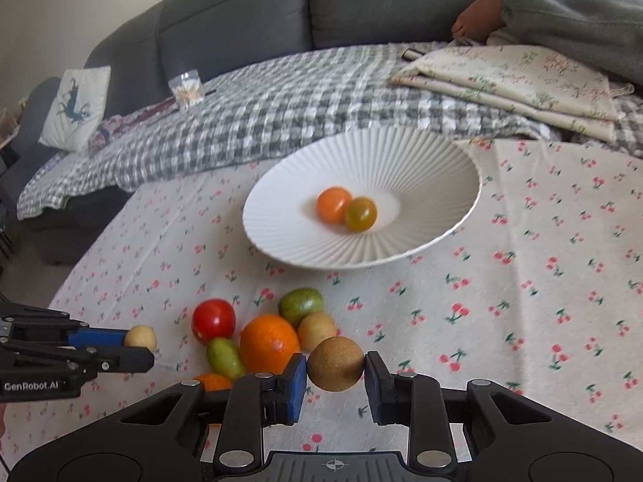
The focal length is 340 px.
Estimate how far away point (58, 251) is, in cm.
99.3
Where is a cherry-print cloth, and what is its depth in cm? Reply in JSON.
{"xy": [561, 284], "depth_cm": 21.3}
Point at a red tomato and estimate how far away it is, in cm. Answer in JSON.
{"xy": [213, 321], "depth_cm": 24.0}
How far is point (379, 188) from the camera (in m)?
0.333
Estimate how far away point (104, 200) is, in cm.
61.2
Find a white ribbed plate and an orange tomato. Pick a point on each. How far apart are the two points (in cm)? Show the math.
White ribbed plate: pixel (426, 162), depth ≈ 31.2 cm
Orange tomato: pixel (333, 203), depth ≈ 30.0 cm
Gap across the image ≈ 10.4 cm
Depth gap = 31.2 - 30.0 = 1.2 cm
Straight-line distance = √(gap across the image² + depth gap²) = √(10.4² + 1.2²) = 10.5 cm
